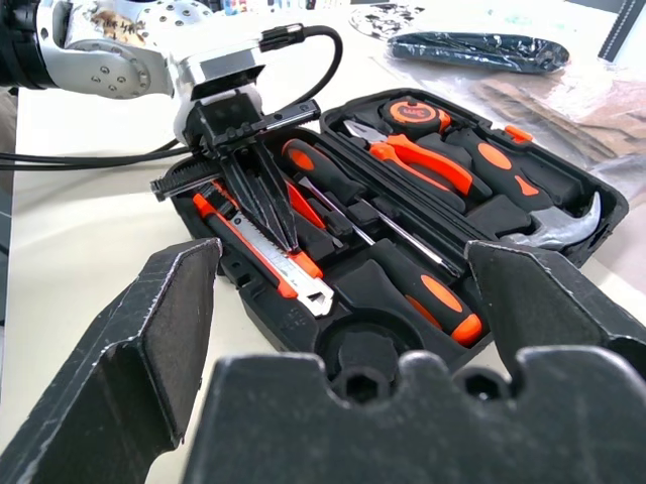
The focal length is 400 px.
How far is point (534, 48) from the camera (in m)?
0.48
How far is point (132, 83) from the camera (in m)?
0.28
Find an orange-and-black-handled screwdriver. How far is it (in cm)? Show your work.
Pixel: (411, 153)
Edge pixels: (345, 126), (491, 190)
Size in pixels = sqrt((491 - 345)^2 + (190 - 126)^2) = 159 px
Real size: about 14.2 cm
Depth = focal length * real size / size in pixels = 400 * 14.2 / 159 = 35.7 cm
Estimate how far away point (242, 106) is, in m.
0.26
